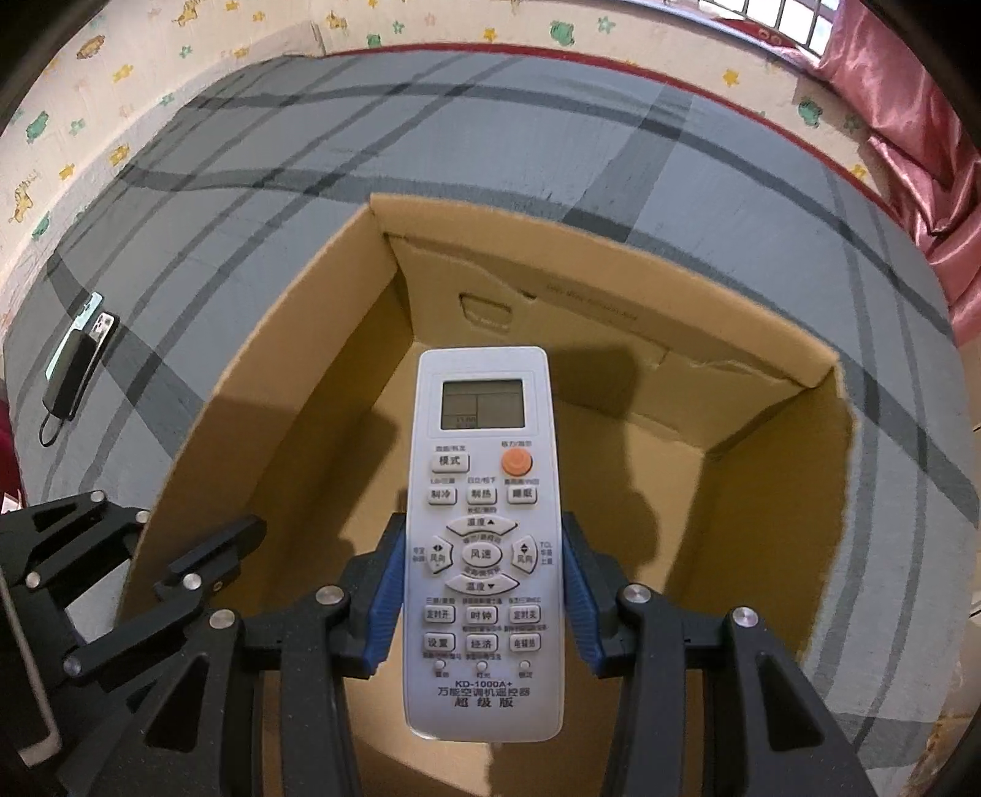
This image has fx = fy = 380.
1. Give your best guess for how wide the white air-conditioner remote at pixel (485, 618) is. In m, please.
0.046
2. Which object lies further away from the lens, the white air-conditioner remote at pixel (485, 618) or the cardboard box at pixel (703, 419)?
cardboard box
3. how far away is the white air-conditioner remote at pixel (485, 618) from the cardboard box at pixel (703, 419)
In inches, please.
6.0
